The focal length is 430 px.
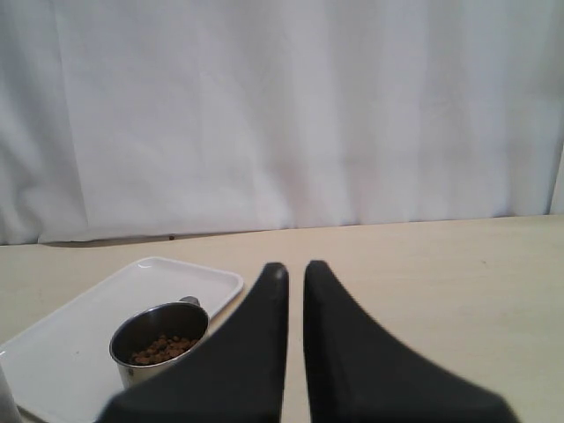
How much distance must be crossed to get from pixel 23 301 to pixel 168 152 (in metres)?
0.26

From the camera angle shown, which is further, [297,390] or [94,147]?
[94,147]

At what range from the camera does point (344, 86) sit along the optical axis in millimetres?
580

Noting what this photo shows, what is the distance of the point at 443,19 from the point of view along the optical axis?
1.808 feet

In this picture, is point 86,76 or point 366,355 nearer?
point 366,355

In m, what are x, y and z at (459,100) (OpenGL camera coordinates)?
(0.243, 0.131, -0.595)

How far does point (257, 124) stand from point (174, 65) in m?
0.13

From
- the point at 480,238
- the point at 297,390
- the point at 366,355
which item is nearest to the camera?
the point at 366,355

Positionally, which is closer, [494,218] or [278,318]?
[278,318]

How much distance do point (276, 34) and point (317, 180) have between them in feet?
0.69

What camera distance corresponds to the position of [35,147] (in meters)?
0.59

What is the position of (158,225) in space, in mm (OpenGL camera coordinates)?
(-183, -43, -649)

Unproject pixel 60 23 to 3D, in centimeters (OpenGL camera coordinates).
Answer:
(-26.6, 20.9, -53.0)

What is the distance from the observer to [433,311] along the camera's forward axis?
473 millimetres

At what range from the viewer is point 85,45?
0.54 metres

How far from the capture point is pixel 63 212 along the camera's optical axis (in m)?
0.63

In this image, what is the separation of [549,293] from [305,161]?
337 millimetres

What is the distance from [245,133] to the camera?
1.970ft

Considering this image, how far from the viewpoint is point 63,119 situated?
57.5 cm

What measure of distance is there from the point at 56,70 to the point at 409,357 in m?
0.60

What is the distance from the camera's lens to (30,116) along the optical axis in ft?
1.89

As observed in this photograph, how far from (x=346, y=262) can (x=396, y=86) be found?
0.24 metres

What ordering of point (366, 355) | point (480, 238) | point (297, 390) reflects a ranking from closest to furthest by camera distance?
point (366, 355) → point (297, 390) → point (480, 238)
